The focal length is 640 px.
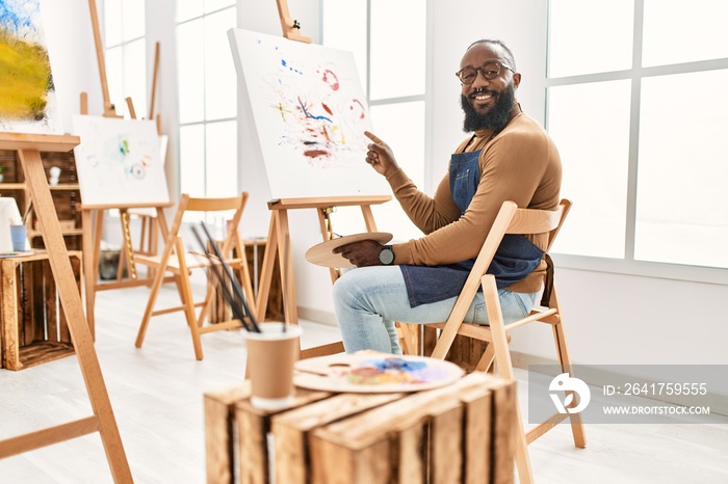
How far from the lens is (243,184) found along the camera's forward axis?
4551 mm

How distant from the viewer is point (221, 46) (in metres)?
4.79

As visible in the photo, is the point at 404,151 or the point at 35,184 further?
the point at 404,151

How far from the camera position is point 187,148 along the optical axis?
518cm

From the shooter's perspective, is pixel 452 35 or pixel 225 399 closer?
pixel 225 399

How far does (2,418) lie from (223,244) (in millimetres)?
1617

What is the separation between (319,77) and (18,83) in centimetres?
114

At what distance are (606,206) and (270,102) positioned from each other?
1.45 m

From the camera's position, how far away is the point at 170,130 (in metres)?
5.32

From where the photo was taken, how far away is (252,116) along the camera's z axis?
2.26 m

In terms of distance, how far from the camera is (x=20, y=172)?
559 centimetres

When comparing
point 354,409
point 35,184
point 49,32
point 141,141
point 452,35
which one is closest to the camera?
point 354,409

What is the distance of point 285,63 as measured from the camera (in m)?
2.44

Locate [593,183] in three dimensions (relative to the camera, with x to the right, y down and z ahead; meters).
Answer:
(0.98, -0.25, 2.74)

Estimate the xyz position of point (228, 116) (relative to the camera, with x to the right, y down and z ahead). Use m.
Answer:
(-1.00, -0.92, 4.74)

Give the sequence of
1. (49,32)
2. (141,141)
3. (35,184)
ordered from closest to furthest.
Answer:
(35,184) < (141,141) < (49,32)

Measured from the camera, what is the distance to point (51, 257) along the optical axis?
1661 millimetres

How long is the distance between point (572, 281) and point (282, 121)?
4.60 feet

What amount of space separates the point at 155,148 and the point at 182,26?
51.5 inches

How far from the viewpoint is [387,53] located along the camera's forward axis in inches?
143

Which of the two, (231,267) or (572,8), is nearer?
(572,8)

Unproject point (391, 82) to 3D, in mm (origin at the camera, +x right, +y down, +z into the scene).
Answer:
(155, -896, 3615)

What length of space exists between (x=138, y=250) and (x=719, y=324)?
4.55 m
